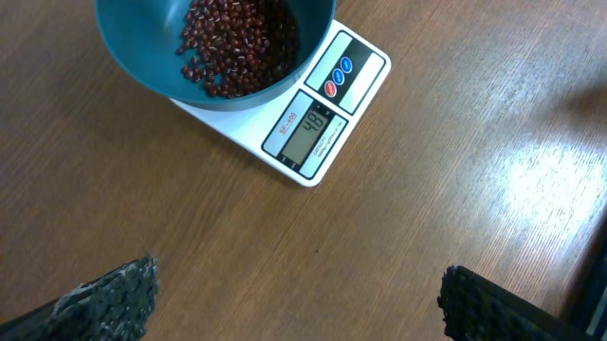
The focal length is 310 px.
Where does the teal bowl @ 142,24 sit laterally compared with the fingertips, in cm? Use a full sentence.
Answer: The left/right gap between the gripper fingers and the teal bowl @ 142,24 measures 13.3 centimeters to the left.
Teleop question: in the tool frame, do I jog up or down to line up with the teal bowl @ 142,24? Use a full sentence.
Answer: In the gripper frame, pointing straight at the teal bowl @ 142,24 requires the gripper to move up.
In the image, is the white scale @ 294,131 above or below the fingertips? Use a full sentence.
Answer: In the image, the white scale @ 294,131 is above the fingertips.
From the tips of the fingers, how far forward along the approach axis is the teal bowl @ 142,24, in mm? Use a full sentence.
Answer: Along where the gripper points, the separation between its tips and the teal bowl @ 142,24 is 208 millimeters.
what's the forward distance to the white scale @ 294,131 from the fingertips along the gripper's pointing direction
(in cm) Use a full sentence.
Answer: Along the gripper's pointing direction, the white scale @ 294,131 lies ahead of the fingertips by 20.1 centimeters.
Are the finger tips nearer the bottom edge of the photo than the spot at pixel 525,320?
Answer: No.
